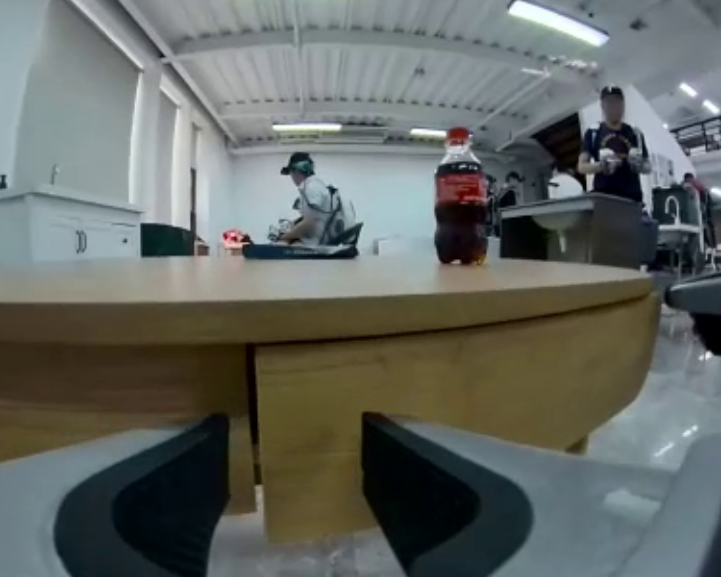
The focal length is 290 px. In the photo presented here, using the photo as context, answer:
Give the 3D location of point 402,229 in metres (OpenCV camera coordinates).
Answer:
(0.812, -1.101, 5.486)

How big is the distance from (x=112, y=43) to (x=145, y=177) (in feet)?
4.761

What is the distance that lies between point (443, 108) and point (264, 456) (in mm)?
5706

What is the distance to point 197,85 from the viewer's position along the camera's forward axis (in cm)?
304.8

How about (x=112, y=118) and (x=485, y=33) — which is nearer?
(x=112, y=118)

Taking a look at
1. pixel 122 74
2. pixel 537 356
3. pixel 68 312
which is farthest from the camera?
pixel 122 74

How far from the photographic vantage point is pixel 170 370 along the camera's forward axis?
9.3 cm

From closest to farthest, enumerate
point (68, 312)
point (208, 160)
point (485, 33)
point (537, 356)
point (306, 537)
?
point (68, 312) → point (306, 537) → point (537, 356) → point (485, 33) → point (208, 160)

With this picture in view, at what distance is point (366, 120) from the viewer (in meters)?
4.983

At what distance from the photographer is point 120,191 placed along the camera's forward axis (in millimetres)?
2154

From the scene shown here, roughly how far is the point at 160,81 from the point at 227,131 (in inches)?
88.13

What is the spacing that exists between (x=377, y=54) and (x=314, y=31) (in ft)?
3.179

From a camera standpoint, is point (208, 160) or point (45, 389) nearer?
point (45, 389)

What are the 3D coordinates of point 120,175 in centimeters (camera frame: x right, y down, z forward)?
(-230.8, -110.6, 211.9)

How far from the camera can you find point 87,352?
7.8 cm

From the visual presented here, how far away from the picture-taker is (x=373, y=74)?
3.591m

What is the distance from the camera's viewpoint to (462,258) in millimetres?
327

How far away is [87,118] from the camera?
1.513 m

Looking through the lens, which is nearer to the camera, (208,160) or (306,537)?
(306,537)

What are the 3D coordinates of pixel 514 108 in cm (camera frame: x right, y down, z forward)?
(285.5, -311.5, 452.6)

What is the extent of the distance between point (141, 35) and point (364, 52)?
8.682 ft

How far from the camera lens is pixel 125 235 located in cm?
154.0

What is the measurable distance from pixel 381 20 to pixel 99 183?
330.6 centimetres
